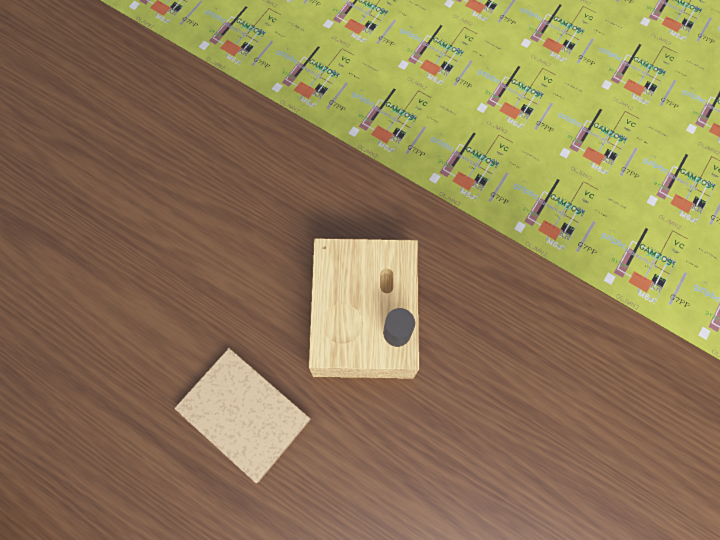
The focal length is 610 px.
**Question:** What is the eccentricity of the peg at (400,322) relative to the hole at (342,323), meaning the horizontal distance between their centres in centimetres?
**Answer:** 6 cm.

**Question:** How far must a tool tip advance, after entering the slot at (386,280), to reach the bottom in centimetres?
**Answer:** 2 cm.

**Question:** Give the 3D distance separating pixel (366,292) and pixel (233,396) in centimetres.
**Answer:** 21 cm.

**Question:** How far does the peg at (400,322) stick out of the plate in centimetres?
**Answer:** 5 cm.

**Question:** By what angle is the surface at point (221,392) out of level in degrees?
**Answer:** 0 deg.

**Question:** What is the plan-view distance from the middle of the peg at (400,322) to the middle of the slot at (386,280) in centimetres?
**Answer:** 6 cm.

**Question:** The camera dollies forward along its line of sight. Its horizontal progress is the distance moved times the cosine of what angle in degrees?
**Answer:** 72 deg.

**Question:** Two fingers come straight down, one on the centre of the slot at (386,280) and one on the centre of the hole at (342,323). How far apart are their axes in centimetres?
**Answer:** 7 cm.

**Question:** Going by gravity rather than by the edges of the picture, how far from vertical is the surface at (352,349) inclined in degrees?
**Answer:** 90 deg.

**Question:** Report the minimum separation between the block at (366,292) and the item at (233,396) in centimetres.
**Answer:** 4 cm.

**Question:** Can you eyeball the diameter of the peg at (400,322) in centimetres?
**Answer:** 3 cm.

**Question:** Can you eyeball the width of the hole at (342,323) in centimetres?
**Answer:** 5 cm.

